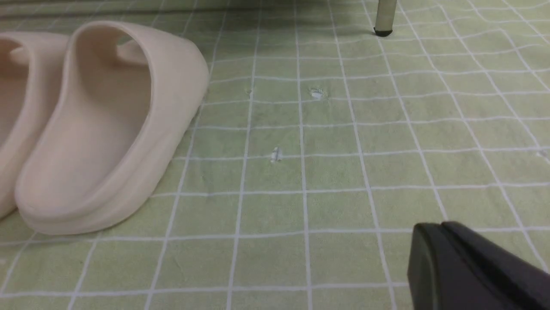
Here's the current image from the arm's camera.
<question>Determine whether the cream slides is narrower than 20cm. Return a boolean.</question>
<answer>True</answer>
<question>which is deeper the cream slides or the green checked cloth</question>
<answer>The cream slides.</answer>
<question>From the cream slides seen at (171, 73), how far is the green checked cloth seen at (275, 258)? I need it in centimeters.</question>
<answer>18.5cm.</answer>
